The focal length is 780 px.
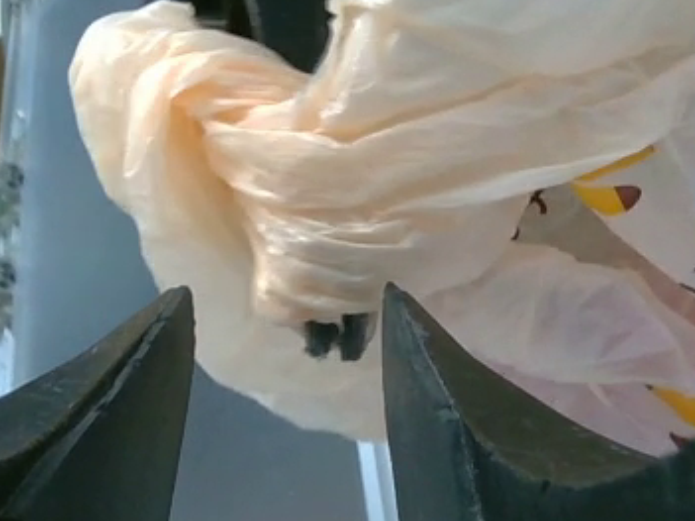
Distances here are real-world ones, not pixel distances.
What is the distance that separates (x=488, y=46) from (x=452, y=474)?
0.266ft

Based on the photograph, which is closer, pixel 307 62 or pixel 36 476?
pixel 36 476

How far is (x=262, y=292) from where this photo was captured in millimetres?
154

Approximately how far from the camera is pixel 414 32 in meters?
0.13

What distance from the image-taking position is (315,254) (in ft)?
0.48

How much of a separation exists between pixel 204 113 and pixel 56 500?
92mm

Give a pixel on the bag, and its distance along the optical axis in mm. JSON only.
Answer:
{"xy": [614, 197], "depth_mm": 181}

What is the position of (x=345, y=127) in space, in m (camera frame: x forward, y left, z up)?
(0.139, 0.000, 0.024)

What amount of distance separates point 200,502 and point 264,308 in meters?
0.37

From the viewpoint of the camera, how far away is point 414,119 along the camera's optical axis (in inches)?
5.47

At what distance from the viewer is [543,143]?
0.14m

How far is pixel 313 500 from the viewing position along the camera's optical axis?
429 millimetres

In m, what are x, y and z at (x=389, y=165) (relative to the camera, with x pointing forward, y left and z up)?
(0.141, -0.007, 0.017)

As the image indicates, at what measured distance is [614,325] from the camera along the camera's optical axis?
0.640 ft

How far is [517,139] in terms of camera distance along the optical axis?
0.465 ft

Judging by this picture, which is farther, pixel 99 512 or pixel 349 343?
pixel 349 343

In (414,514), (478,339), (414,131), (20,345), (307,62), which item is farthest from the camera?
(20,345)

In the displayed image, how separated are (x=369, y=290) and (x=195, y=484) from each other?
1.275ft
